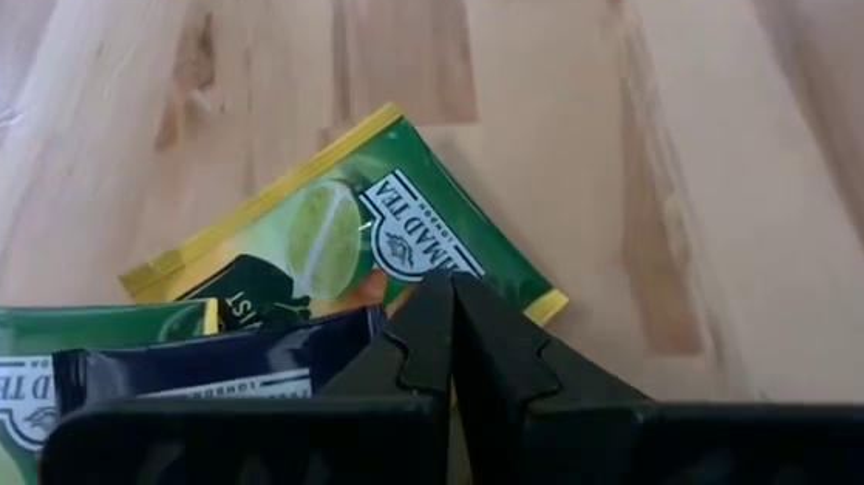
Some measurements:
<question>Compared with the jaws, is the yellow-green lime sachet located at [354, 215] on the left or the right?</question>
<answer>Left.</answer>
<question>What is the fingertip distance to the dark blue sachet located at [209, 369]?</question>
<answer>5.1 cm.</answer>
<question>How far into the scene is the yellow-green lime sachet located at [354, 215], counting from the camera?</question>
<answer>10.5 cm.</answer>
<question>To have my jaws aim straight at the yellow-green lime sachet located at [354, 215], which way in my camera view: up or down?</question>
<answer>Up.</answer>
